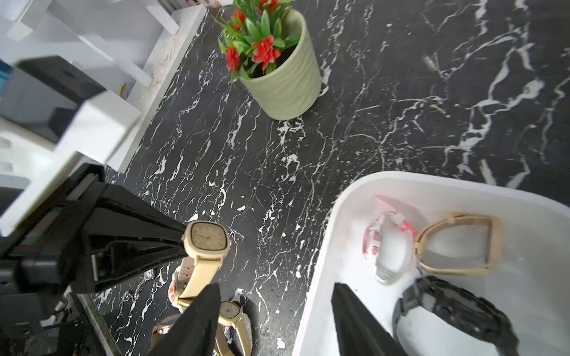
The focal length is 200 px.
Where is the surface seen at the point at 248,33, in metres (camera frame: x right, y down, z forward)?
(-0.035, -0.164, 0.241)

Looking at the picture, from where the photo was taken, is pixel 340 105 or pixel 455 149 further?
pixel 340 105

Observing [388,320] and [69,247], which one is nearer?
[69,247]

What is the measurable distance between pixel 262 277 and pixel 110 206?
19.1 centimetres

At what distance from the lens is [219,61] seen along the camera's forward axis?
0.457 meters

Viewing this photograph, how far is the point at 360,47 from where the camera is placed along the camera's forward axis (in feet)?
0.994

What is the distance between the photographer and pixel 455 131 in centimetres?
21.8

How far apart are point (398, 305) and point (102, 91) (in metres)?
0.265

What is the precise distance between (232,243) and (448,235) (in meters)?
0.260

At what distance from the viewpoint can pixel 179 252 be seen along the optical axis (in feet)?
0.554

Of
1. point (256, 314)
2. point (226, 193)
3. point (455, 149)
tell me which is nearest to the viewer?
point (455, 149)

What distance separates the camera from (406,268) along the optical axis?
0.644 feet

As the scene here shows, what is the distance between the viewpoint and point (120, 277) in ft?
0.490

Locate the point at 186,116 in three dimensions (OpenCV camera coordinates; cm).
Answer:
(-20.5, -13.2, 44.9)

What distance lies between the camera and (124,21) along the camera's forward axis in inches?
20.80

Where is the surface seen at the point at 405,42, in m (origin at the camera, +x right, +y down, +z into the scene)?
(0.175, -0.175, 0.274)

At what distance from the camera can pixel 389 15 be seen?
29.6cm

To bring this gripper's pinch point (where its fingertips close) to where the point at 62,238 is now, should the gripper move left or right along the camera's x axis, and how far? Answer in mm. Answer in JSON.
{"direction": "left", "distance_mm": 125}

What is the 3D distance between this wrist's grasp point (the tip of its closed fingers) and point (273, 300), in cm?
18.2

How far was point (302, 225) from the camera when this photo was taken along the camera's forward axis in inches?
10.34

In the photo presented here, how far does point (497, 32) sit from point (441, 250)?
0.243 metres

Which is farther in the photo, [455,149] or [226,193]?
[226,193]

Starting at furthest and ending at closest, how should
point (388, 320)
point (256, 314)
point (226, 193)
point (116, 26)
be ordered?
point (116, 26), point (226, 193), point (256, 314), point (388, 320)

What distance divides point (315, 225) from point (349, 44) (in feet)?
0.878

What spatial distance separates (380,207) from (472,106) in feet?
0.481

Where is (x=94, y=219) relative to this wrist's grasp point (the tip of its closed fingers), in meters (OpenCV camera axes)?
(-0.121, -0.028, 0.032)

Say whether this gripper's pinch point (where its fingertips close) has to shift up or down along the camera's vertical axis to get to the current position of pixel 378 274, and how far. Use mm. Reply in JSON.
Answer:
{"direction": "down", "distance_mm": 38}
